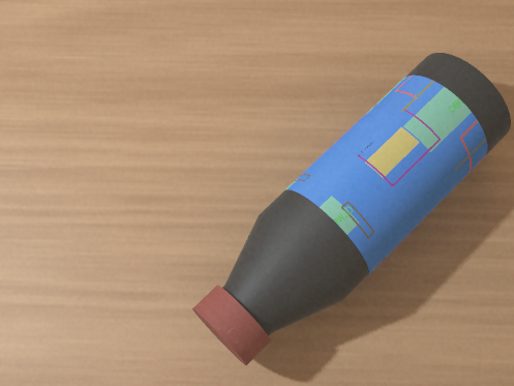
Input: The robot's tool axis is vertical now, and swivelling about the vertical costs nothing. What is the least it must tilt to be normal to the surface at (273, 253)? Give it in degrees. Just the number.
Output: 26
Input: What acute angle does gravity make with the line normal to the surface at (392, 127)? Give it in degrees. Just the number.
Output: 19
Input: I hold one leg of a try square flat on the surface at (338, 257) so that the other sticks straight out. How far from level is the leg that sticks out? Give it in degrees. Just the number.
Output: 57
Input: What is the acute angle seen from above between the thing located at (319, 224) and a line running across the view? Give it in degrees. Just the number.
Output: 44
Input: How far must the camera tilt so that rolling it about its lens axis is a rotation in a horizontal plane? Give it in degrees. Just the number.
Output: 19
